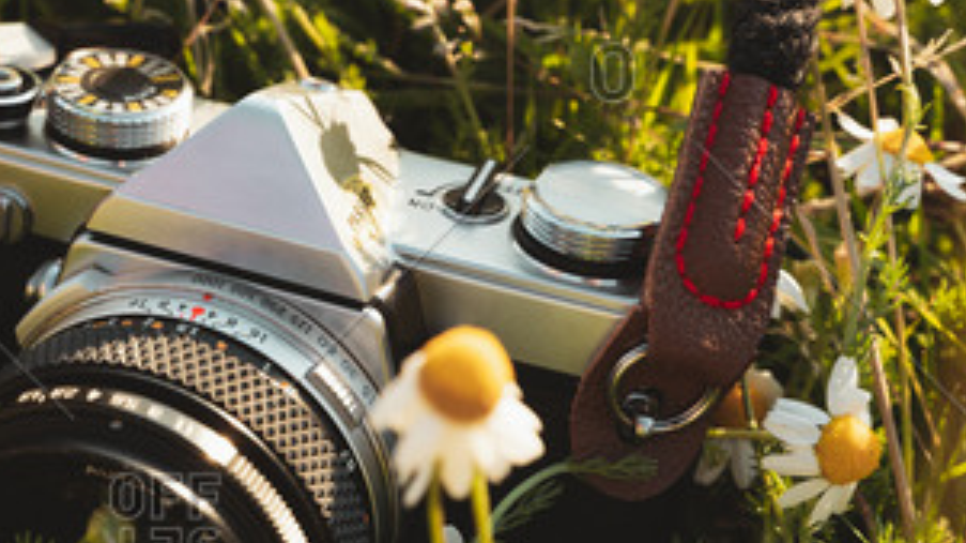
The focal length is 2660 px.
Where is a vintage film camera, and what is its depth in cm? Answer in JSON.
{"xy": [203, 313], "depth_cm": 42.4}
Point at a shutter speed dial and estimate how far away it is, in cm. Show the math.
Location: (117, 104)
Edge pixels: (46, 101), (190, 104)
Size in pixels = √((190 - 46)² + (104 - 101)²) = 144 px
Actual size ≈ 2.4 cm
Distance = focal length × actual size / size in pixels = 2660 × 2.4 / 144 = 44.3 cm
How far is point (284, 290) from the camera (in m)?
0.431
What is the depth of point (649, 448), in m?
0.414
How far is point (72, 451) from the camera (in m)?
0.402
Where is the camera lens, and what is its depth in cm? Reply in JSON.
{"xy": [187, 483], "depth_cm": 39.9}
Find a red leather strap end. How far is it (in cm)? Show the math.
Location: (698, 284)
Edge pixels: (617, 496), (775, 85)
Size in pixels = √((775 - 617)² + (496 - 85)²) = 440 px
Actual size ≈ 6.7 cm
Distance = focal length × actual size / size in pixels = 2660 × 6.7 / 440 = 40.5 cm
